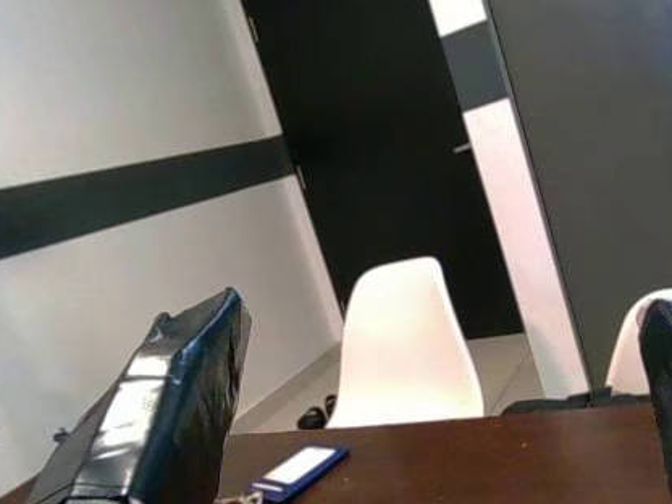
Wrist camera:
Out of the surface at [277, 483] and the surface at [664, 330], the one further from the camera is the surface at [277, 483].
The distance from the camera to the surface at [611, 394] is 0.736 meters.
Comparing the surface at [285, 467] with the surface at [139, 415], the nearer to the camera is the surface at [139, 415].
The estimated distance from the surface at [277, 483] to the surface at [611, 394] is 0.388 meters.
